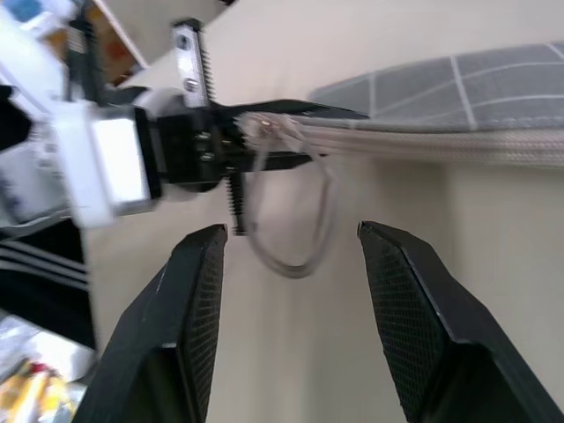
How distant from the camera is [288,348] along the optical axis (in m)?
0.157

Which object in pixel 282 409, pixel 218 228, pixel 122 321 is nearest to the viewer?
pixel 122 321

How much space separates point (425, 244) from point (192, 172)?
108mm

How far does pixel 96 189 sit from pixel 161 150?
32 mm

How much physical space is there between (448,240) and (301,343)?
81mm

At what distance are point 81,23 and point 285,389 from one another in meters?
0.169

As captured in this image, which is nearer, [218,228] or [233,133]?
[218,228]

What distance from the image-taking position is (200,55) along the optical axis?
0.560 ft

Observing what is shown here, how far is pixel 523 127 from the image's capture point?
128mm

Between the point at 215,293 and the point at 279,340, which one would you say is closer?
the point at 215,293

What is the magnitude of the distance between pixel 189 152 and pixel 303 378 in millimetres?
107

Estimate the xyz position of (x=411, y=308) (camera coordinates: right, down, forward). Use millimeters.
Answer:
(26, 19, 68)

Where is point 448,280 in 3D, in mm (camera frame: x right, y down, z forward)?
(33, 13, 67)

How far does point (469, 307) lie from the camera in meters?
0.061

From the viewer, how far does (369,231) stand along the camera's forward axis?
0.312 ft

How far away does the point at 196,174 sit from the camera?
0.156 m

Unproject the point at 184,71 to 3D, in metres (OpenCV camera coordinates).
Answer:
(-0.045, -0.069, 0.169)

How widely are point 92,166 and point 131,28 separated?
3.061 ft

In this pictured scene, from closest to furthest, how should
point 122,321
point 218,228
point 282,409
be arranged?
point 122,321, point 218,228, point 282,409

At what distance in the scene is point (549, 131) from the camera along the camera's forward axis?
125mm

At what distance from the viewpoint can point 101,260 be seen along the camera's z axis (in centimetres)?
28.1

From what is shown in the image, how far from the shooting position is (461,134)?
0.422 feet
